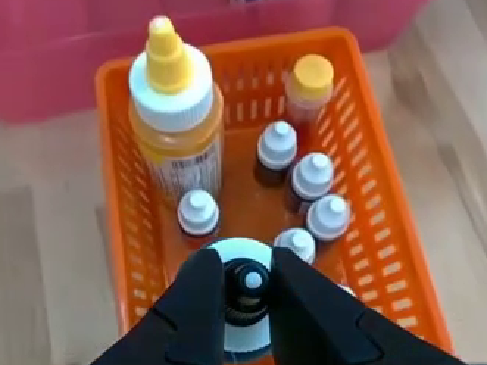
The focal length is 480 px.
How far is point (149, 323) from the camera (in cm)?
7.1
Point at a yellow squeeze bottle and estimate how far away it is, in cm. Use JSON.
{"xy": [174, 90], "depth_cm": 15.0}
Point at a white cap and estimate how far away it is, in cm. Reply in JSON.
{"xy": [327, 215], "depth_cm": 19.1}
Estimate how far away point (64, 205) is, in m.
0.24
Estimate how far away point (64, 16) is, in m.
0.28
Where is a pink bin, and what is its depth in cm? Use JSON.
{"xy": [30, 3], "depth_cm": 28.5}
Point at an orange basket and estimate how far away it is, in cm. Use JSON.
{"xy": [374, 261], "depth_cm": 19.9}
